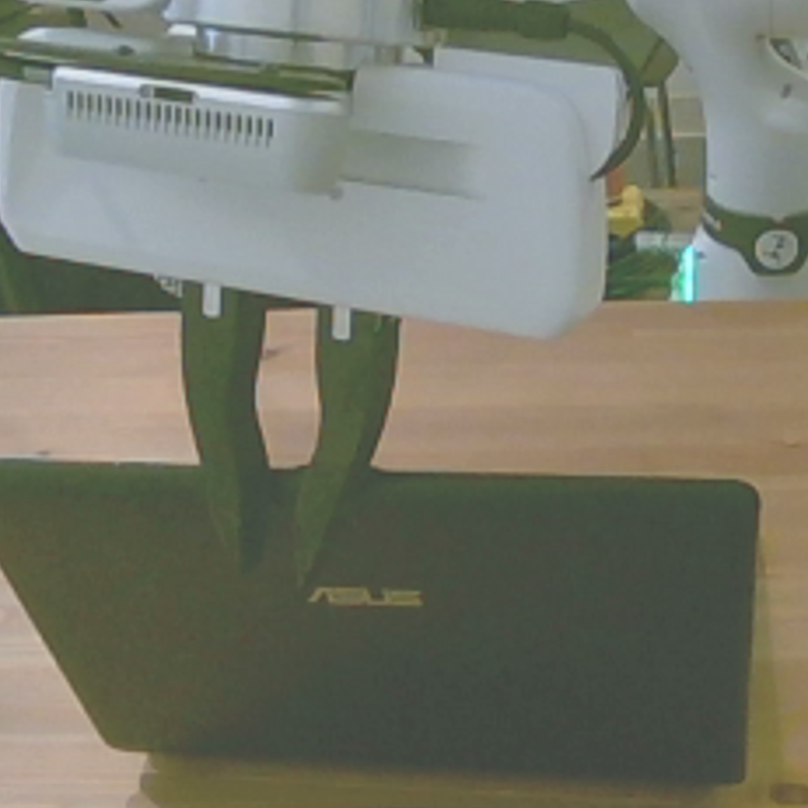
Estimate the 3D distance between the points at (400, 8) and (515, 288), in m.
0.084
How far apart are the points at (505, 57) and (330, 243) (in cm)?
7.5
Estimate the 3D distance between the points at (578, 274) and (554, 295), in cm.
0.9
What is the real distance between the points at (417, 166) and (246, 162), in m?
0.055
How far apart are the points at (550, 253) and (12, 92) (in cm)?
17.8
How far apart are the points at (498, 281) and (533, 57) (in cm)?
6.4
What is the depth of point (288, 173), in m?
0.407
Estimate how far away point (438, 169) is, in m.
0.395
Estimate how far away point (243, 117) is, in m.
0.410
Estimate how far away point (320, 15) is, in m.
0.373
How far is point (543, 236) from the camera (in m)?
0.388
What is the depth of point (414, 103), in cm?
39.0
